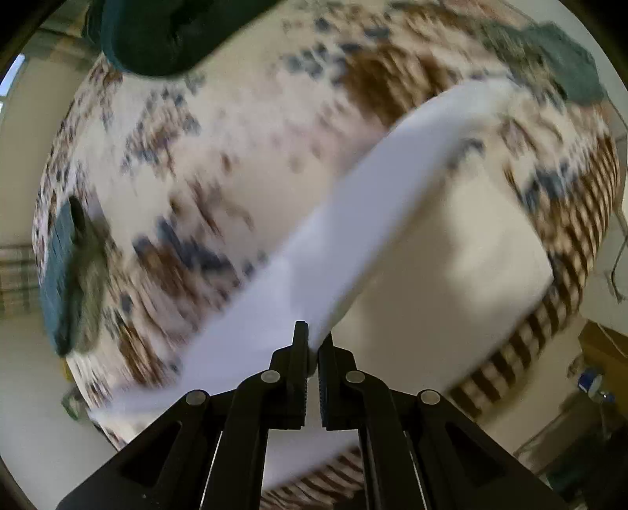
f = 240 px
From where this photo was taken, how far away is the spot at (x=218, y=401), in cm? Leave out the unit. 6.6
